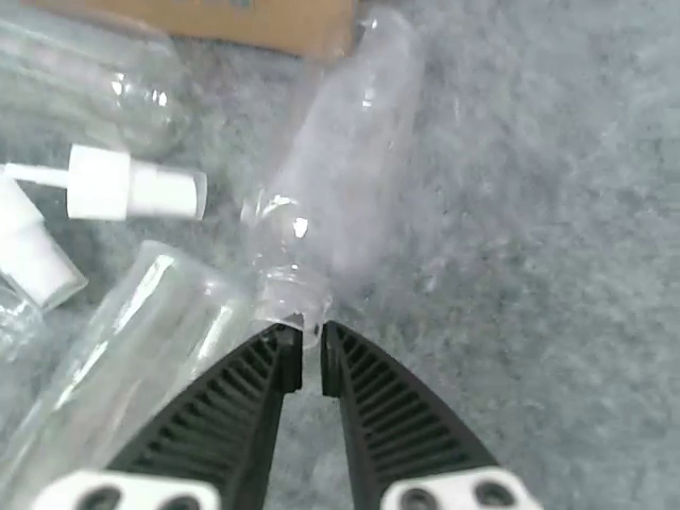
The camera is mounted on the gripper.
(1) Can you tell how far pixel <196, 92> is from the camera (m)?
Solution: That's 0.198 m.
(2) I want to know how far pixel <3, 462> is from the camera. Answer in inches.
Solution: 6.0 in.
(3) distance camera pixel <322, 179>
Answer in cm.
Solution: The depth is 17.5 cm.
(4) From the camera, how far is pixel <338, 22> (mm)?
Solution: Estimated at 175 mm.
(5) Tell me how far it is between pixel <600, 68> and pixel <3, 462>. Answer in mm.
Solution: About 293 mm.
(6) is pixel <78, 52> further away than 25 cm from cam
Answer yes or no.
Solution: no
